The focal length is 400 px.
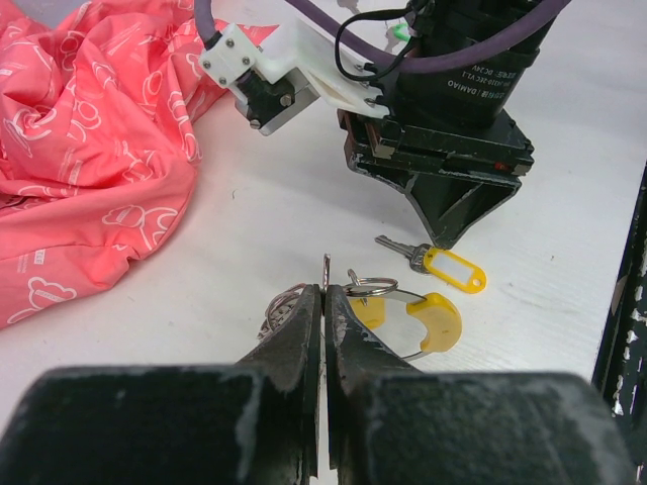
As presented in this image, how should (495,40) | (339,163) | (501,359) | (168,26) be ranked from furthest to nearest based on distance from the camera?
(168,26) > (339,163) > (501,359) > (495,40)

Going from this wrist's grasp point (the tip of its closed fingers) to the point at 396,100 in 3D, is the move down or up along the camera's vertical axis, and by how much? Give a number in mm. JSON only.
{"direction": "up", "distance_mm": 89}

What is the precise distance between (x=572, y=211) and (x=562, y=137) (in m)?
0.077

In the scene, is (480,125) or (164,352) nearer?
(480,125)

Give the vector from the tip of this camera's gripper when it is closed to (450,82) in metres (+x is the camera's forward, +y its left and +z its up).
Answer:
(0.030, -0.058, 0.092)

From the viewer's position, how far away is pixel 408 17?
0.178 meters

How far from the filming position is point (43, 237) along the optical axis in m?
0.287

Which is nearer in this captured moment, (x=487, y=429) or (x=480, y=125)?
(x=487, y=429)

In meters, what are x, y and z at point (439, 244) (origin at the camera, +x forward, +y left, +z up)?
(0.274, -0.076, -0.002)

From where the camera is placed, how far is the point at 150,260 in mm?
333

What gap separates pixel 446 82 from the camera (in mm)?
180

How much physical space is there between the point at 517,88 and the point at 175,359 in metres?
0.387

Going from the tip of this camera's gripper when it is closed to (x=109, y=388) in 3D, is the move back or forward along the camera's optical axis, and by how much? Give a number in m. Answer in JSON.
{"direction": "back", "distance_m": 0.117}

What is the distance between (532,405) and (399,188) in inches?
7.89

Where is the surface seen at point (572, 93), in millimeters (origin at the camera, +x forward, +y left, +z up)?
(366, -228, 139)

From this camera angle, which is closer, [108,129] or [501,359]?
[501,359]

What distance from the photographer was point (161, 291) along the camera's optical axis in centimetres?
31.8

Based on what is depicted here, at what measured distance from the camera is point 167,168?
306mm

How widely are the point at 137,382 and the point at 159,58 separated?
0.458m

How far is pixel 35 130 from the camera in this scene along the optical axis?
300 mm

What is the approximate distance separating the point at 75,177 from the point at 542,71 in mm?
441

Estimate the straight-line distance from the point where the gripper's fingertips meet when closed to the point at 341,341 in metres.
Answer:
0.059

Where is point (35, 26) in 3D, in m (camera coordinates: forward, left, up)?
(0.446, 0.335, 0.245)

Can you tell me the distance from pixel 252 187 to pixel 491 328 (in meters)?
0.229

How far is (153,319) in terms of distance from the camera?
307mm

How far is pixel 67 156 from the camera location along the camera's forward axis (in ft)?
1.041

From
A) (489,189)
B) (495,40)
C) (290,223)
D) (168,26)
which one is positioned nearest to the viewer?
(495,40)
